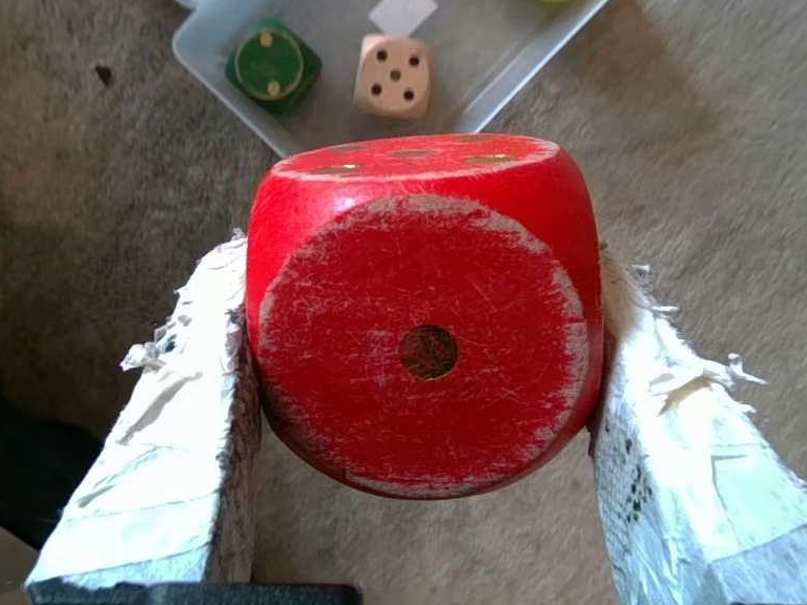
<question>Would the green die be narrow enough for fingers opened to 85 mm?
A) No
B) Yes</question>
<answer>B) Yes</answer>
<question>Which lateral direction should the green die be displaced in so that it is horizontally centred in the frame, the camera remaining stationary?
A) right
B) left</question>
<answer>A) right</answer>
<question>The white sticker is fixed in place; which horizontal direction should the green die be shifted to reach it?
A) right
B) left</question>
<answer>A) right</answer>
